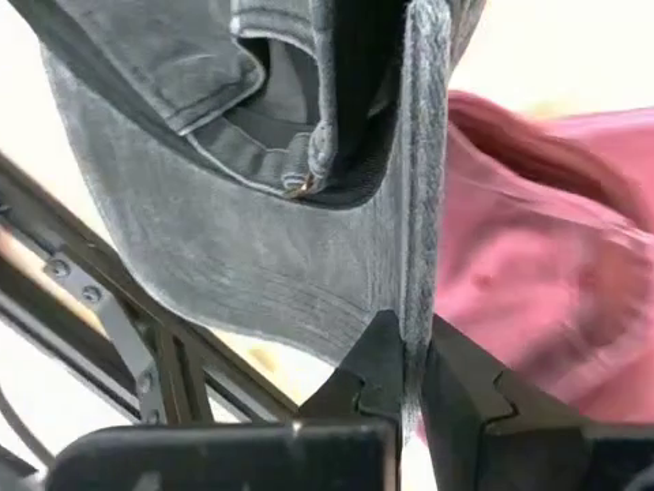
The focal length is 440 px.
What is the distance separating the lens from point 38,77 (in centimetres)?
24.1

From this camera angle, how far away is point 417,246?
0.085 m

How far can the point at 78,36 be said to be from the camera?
0.561ft

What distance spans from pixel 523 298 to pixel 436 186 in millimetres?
156

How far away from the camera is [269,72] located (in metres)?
0.171

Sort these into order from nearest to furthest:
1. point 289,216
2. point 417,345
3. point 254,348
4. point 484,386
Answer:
1. point 484,386
2. point 417,345
3. point 289,216
4. point 254,348

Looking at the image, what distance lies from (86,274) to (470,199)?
0.204m

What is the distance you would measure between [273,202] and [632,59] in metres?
0.171

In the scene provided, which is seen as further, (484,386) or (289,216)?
(289,216)

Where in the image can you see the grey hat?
(240, 205)

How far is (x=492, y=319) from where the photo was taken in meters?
0.219

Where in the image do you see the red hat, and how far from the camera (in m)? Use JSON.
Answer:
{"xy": [606, 259], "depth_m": 0.196}

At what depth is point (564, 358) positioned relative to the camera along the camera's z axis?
0.216 meters

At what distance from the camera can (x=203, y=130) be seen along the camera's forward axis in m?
0.180

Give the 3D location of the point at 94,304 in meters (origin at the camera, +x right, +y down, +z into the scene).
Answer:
(-0.128, 0.033, 0.254)

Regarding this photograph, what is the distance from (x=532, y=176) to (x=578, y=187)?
0.070ft

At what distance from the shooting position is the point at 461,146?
168mm

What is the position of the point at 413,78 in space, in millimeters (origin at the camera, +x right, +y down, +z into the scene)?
(15, -29, 76)

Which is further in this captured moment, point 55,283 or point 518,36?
point 55,283
